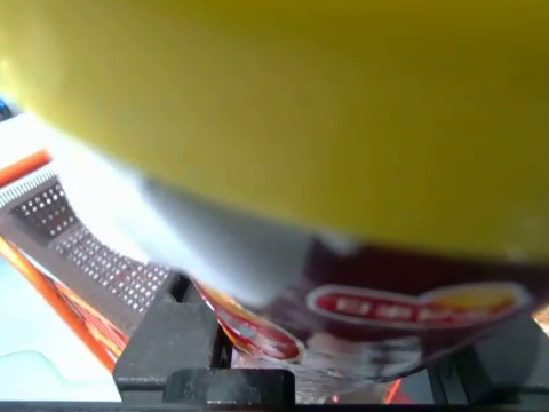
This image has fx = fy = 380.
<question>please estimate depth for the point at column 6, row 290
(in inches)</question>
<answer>57.4 in</answer>
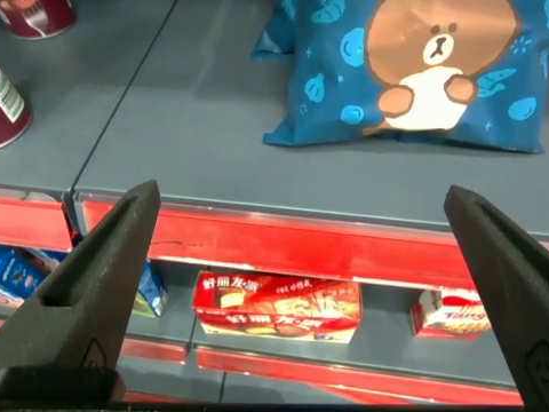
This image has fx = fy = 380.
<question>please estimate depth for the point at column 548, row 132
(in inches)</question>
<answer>11.5 in</answer>
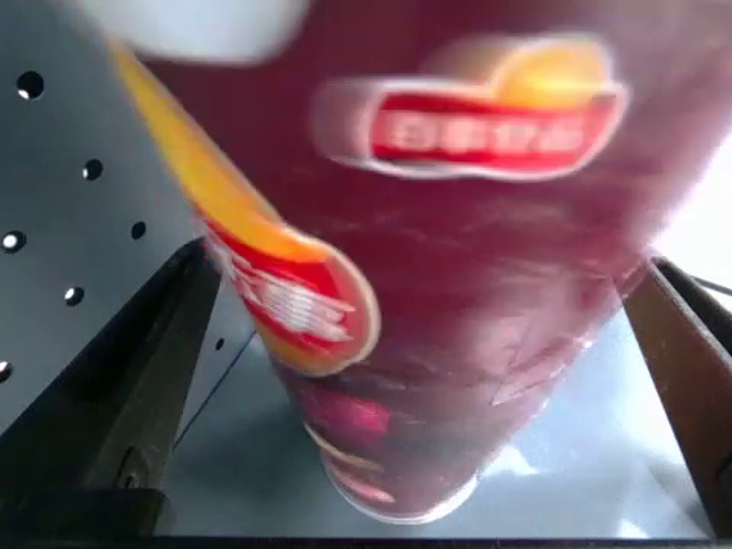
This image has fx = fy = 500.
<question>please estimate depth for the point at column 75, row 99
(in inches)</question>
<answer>4.7 in</answer>
